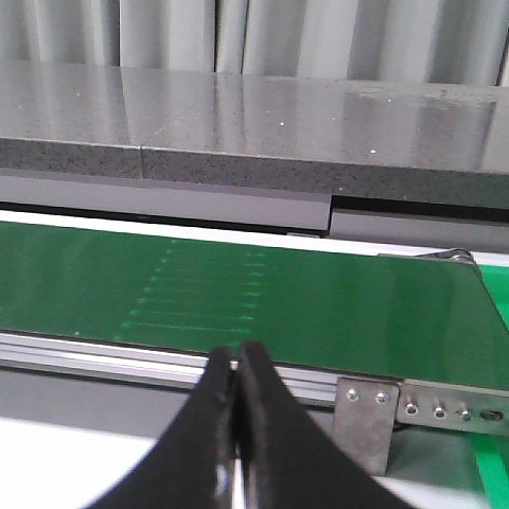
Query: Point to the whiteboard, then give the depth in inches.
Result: The camera can't see the whiteboard from here.
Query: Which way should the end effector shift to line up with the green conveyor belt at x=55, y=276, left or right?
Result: Left for the green conveyor belt at x=55, y=276.
